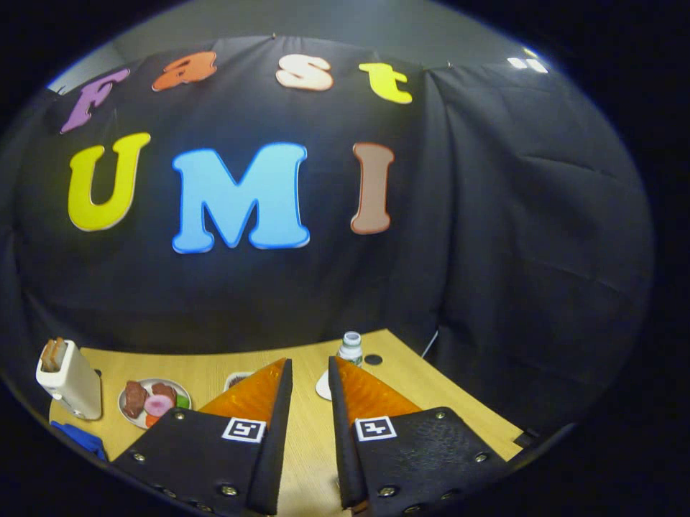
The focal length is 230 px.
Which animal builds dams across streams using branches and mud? Beavers build dams across streams with branches and mud.
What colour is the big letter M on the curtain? Blue
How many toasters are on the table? One
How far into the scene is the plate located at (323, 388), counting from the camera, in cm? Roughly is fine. Approximately 51 cm.
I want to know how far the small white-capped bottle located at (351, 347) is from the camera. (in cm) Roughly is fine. Approximately 52 cm.
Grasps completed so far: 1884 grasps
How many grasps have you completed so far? 1884 grasps
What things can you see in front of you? Toaster, plate of food, bottle, table, black curtain, colourful letters
